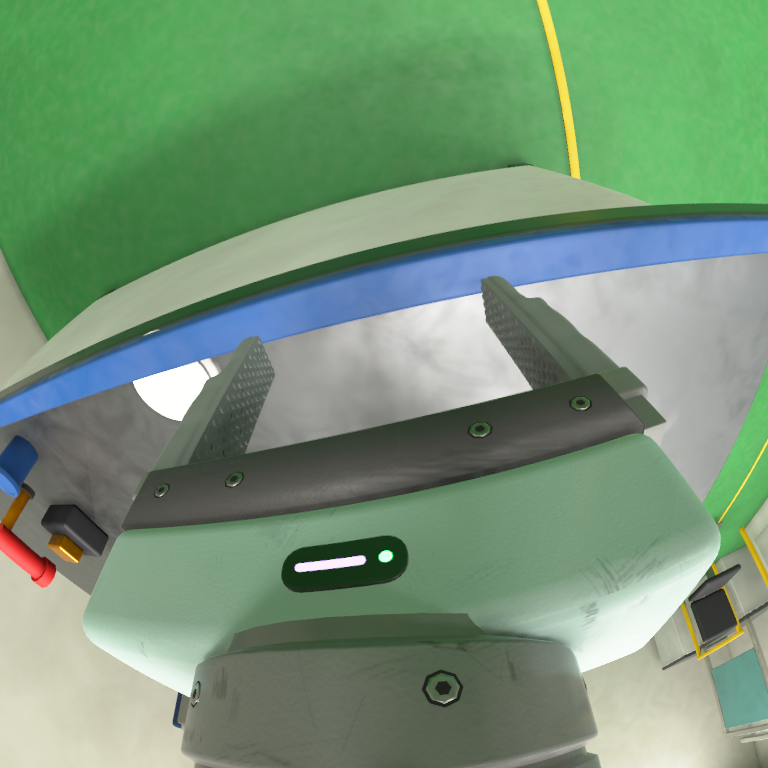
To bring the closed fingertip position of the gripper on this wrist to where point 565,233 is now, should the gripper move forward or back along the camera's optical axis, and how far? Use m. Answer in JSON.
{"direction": "forward", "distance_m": 0.046}

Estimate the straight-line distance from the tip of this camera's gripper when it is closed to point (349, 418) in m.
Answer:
0.179

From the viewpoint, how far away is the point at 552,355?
4.08 inches

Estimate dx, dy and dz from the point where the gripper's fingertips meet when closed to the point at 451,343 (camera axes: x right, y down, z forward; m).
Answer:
(0.060, -0.005, 0.119)

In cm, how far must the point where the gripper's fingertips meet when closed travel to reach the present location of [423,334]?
12.0

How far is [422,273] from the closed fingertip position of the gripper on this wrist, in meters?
0.087

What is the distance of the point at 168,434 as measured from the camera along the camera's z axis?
1.207ft

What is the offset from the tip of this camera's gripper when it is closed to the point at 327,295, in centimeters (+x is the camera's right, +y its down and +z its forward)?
(-3.4, -3.4, 7.5)

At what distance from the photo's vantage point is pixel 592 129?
2.722ft

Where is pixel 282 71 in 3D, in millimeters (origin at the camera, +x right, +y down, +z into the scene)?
(-273, -842, 762)

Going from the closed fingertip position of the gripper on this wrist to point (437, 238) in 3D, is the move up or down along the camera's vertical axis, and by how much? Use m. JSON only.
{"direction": "up", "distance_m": 0.083}

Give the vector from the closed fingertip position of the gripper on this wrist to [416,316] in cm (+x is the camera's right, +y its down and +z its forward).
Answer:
(3.0, -2.4, 10.5)

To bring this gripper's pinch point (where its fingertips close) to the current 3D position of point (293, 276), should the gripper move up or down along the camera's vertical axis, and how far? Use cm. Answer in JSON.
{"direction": "up", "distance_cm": 5.7}

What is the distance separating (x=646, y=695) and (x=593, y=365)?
292.71 inches

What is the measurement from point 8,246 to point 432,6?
5.816 feet

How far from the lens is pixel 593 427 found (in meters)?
0.061

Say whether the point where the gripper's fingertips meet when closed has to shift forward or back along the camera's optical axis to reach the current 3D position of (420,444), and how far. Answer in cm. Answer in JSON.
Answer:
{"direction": "back", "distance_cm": 11.4}

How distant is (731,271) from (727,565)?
484.3 cm

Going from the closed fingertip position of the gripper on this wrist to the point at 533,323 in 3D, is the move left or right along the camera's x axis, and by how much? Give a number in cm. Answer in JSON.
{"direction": "right", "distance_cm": 5.7}

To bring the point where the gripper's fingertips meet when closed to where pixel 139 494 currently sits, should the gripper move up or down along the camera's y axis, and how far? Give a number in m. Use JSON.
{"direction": "down", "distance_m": 0.054}
